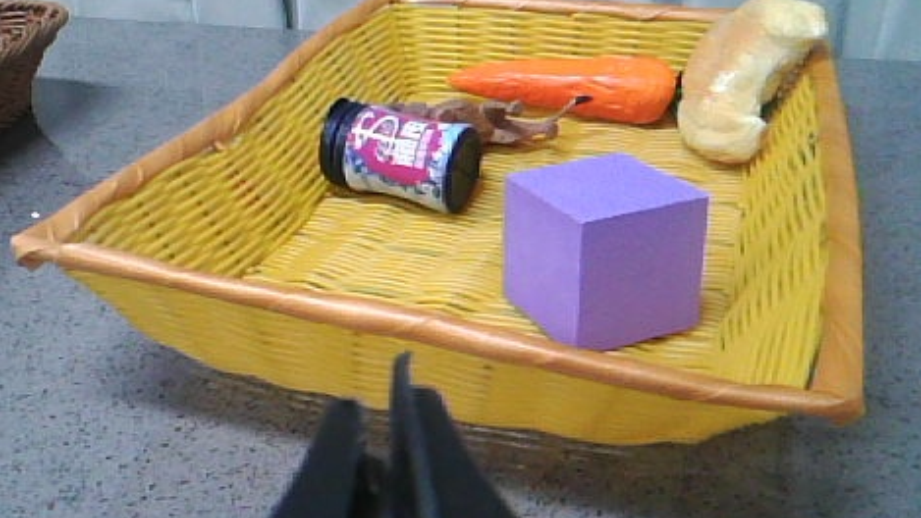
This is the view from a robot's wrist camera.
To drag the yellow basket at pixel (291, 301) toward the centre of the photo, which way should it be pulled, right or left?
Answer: Right.
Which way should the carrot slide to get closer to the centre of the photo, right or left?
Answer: Left.
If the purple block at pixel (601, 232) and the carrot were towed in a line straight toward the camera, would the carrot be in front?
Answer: No.
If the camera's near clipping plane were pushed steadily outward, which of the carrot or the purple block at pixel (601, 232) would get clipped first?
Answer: The purple block.
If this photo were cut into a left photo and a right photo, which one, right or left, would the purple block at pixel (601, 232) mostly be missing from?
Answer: Left.
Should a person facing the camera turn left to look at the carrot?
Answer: Yes.
